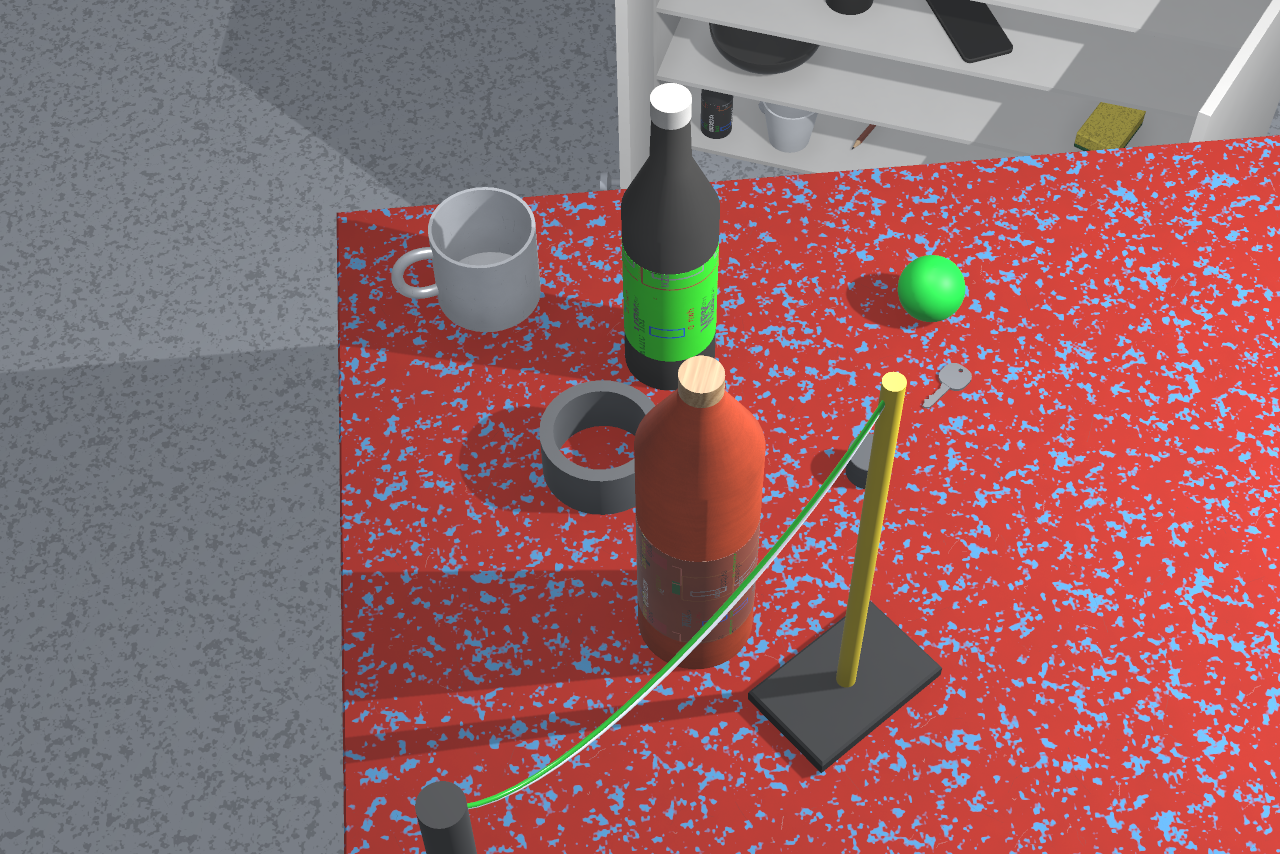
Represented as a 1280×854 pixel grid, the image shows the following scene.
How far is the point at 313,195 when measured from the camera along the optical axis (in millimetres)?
2958

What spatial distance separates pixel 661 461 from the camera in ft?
4.11

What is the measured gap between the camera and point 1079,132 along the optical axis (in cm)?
278.2

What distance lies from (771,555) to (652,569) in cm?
20.5

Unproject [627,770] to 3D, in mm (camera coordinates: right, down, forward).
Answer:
(-9, 250, 1397)

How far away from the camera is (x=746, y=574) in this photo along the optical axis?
1365mm

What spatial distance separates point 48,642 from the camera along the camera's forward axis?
250.8cm

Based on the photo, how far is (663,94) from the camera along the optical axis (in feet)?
4.51

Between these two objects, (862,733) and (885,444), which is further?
(862,733)

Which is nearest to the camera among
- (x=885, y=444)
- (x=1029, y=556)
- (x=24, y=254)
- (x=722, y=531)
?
(x=885, y=444)

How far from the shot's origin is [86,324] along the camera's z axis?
2.81m

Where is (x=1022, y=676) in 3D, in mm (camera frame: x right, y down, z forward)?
(287, 187, 1438)

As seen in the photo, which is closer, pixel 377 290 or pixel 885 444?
pixel 885 444

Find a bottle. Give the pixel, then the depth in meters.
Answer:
(669, 249), 1.450 meters

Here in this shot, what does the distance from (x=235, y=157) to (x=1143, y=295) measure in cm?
175.4

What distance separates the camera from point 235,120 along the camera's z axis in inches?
120.21

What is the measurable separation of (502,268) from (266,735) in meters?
1.06

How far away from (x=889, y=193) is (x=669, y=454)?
0.56 metres
